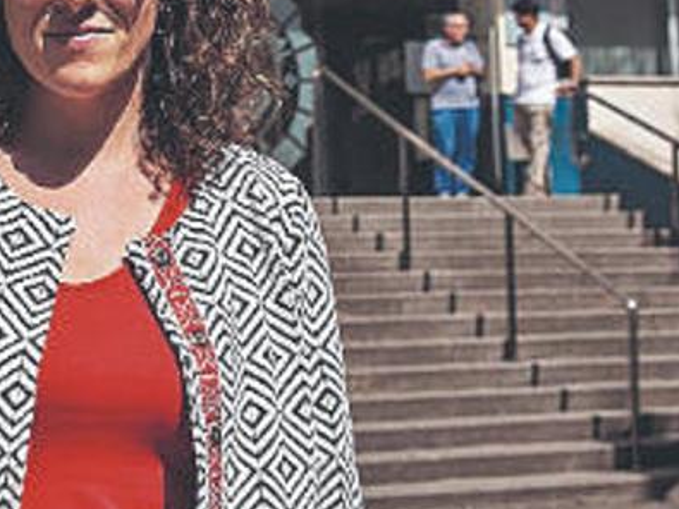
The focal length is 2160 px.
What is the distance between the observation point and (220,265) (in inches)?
92.7

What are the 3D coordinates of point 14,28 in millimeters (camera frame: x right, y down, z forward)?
(-368, -258, 2437)

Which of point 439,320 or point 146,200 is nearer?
point 146,200

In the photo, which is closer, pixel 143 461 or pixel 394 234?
pixel 143 461

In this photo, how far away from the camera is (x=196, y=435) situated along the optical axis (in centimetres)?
226

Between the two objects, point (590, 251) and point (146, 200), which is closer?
point (146, 200)

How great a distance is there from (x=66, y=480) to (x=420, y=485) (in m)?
10.9

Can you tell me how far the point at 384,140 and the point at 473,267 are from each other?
412 cm

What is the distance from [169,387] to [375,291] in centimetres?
1381

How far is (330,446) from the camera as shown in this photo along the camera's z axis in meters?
2.41

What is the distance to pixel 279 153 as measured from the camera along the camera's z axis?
42.9 feet

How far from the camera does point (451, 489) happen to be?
1295 cm

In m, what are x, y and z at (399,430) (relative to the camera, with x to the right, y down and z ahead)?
(0.37, 1.09, 13.54)

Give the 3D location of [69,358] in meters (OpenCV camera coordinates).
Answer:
(-0.28, 0.11, 2.26)

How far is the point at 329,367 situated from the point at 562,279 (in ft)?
47.6

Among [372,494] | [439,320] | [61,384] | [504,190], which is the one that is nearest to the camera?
[61,384]

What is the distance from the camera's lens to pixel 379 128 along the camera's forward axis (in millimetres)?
20811

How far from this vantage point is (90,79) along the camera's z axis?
2.41 m

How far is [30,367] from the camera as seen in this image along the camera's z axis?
7.30 ft

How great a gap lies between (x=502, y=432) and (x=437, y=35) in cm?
691

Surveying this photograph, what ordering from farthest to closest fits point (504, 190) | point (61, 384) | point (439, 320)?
point (504, 190) > point (439, 320) > point (61, 384)

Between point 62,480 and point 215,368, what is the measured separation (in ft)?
0.66

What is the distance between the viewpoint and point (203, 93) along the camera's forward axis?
256 cm
